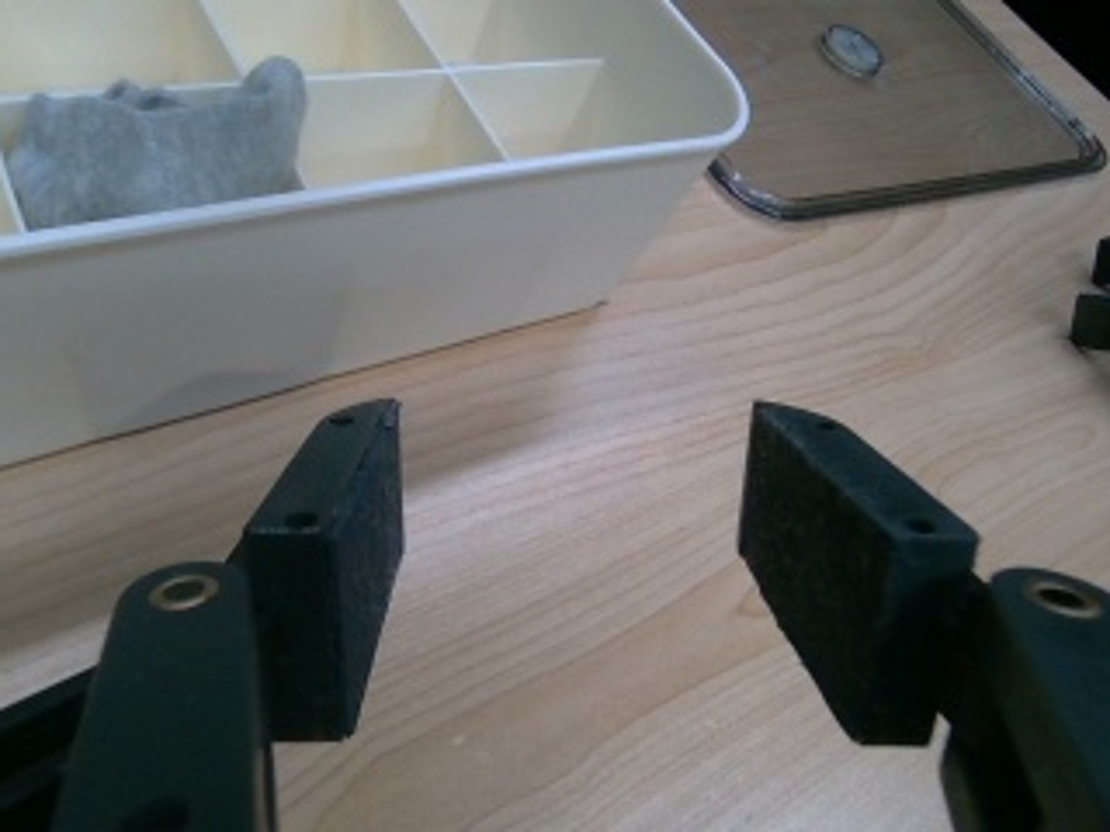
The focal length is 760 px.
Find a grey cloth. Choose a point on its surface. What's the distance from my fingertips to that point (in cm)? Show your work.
Where the fingertips would meet: at (567, 466), depth ≈ 11.4 cm
Grey cloth: at (126, 150), depth ≈ 15.5 cm
Forward = object depth − fingertip depth = 15.5 − 11.4 = 4.1 cm
Right of the fingertips ≈ -8.7 cm
Down from the fingertips ≈ -6.2 cm
Straight-line distance = √(forward² + right² + down²) = √(4.1² + (-8.7)² + (-6.2)²) = 11.4 cm
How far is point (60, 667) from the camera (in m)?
0.155
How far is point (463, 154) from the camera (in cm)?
21.8
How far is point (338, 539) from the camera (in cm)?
7.4
